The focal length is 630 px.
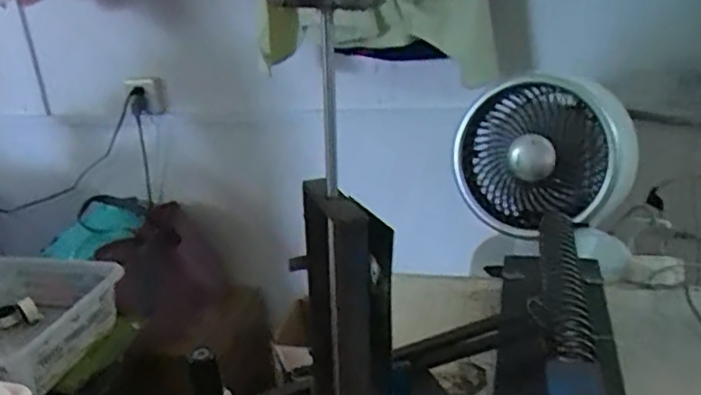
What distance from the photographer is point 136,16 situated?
1.408 metres

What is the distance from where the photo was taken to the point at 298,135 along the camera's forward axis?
1.363 metres

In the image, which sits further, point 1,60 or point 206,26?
point 1,60

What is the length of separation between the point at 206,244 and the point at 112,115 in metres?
0.383

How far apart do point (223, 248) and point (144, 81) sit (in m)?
0.438

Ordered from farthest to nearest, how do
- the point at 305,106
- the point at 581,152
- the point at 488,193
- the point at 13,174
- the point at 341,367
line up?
the point at 13,174 > the point at 305,106 > the point at 488,193 > the point at 581,152 > the point at 341,367

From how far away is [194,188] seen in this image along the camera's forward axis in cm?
153.5

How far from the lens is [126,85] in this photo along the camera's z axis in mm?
1453

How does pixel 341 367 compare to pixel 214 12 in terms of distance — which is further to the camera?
pixel 214 12

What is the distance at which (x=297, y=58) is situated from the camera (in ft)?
4.078

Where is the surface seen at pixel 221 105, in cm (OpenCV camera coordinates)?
(-29.1, -20.8, 142.5)

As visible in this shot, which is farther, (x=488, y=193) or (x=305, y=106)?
(x=305, y=106)

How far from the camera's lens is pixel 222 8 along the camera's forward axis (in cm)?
133.4

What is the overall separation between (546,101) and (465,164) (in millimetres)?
132

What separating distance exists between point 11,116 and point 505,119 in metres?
1.324

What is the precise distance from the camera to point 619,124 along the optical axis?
73.7 cm

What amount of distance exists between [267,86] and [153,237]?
1.601 ft

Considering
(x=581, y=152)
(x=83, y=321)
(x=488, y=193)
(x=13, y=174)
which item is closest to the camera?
(x=581, y=152)

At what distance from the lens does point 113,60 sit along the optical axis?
1.464 m

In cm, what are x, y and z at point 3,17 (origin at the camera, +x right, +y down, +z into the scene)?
(-82.3, -42.6, 150.1)

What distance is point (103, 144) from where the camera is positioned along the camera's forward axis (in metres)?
1.547

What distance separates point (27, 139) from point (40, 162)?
0.227 ft

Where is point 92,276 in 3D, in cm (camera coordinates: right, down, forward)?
(-52.1, 15.9, 127.7)
